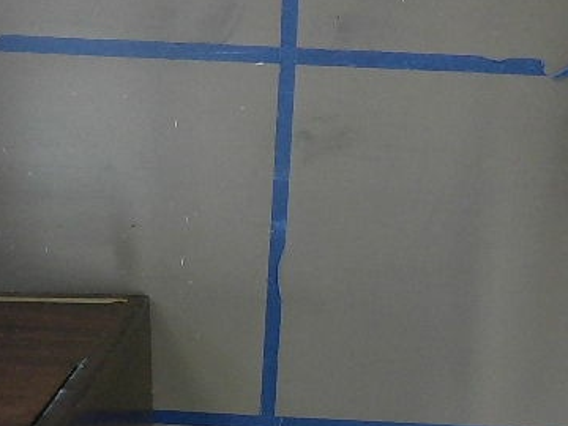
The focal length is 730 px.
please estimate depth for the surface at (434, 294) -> 19 in
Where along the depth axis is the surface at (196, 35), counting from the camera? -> 17 in
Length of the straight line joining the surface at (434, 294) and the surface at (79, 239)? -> 9 in
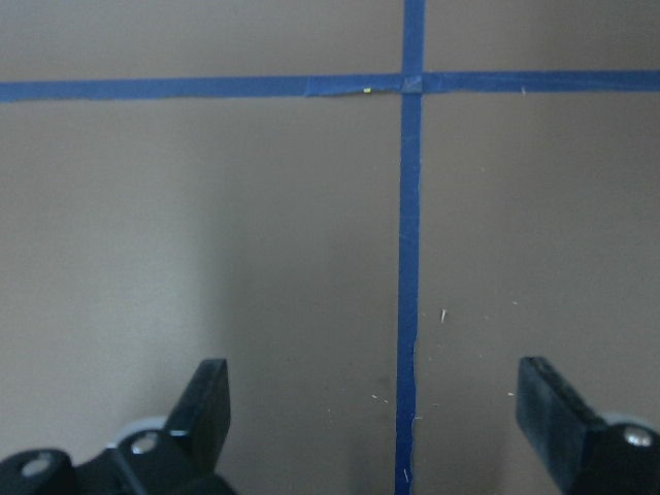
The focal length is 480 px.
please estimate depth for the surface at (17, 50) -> 9 in
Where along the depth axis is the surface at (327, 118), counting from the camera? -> 9 in
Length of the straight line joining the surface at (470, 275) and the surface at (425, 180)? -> 2 in
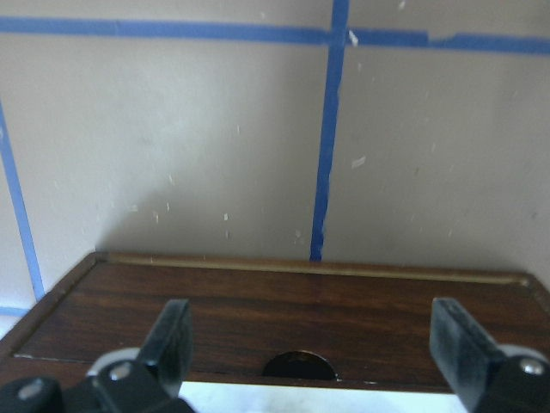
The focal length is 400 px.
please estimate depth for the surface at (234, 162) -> 11 in
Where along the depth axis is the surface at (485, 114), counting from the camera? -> 10 in
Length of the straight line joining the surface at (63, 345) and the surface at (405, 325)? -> 8 in
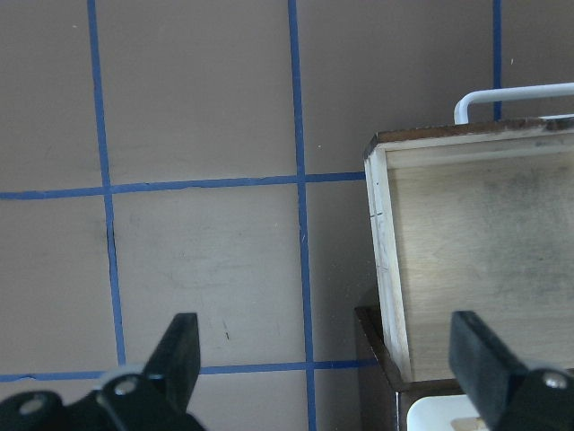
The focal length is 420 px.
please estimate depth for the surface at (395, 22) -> 20 in
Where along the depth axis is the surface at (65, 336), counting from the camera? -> 21 in
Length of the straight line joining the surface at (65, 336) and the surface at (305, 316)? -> 12 in
